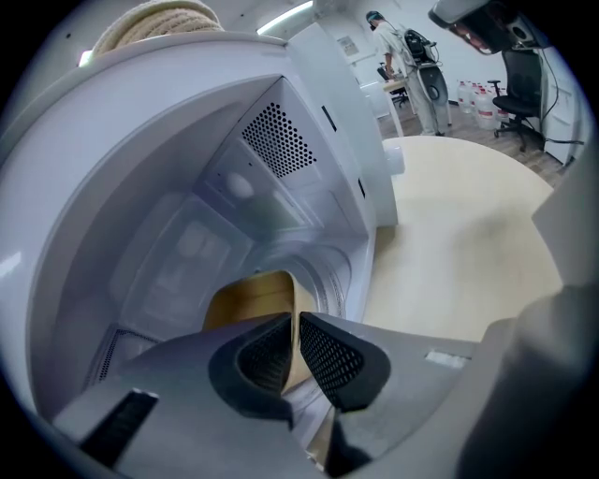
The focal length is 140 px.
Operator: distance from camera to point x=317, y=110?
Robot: I'd estimate 9 cm.
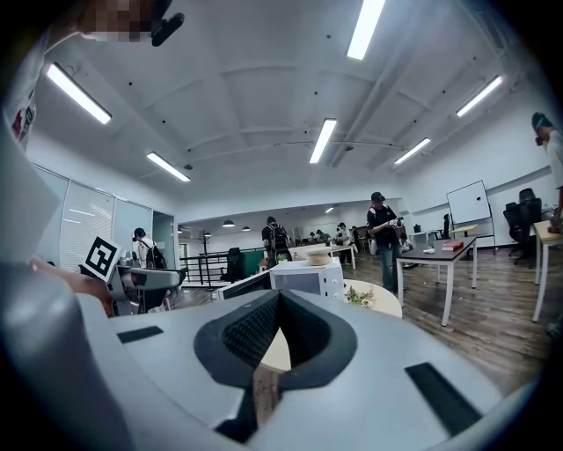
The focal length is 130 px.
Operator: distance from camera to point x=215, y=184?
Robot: I'd estimate 398 cm.
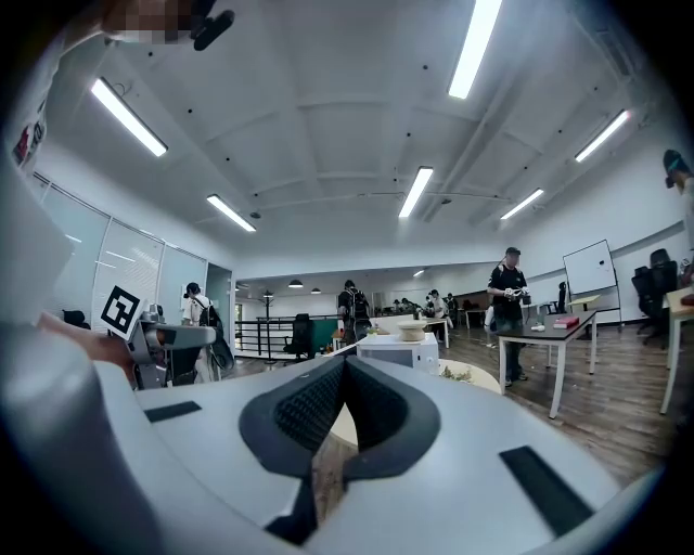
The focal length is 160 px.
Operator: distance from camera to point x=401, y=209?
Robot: I'd estimate 277 cm.
